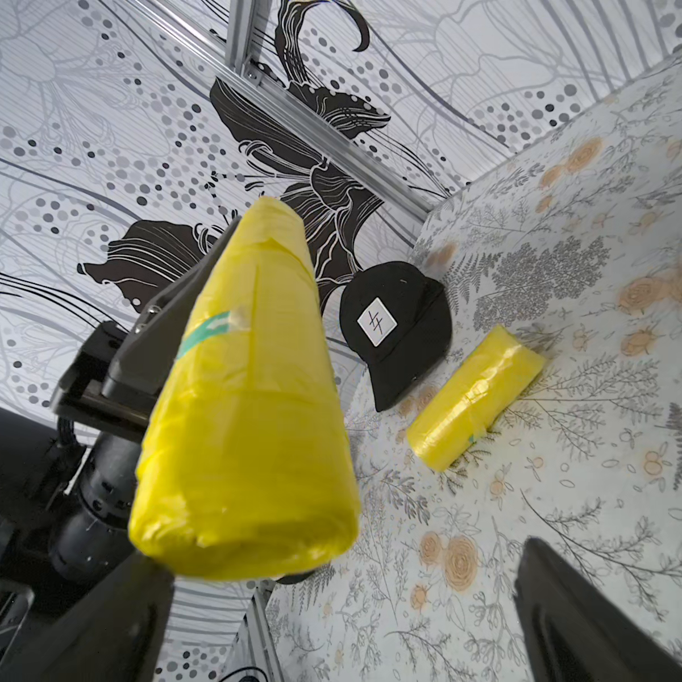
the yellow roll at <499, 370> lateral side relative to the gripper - right
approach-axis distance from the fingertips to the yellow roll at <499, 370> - 21.6 centimeters
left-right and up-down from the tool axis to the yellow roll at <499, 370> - right 12.8 centimeters / down 7.7 centimeters
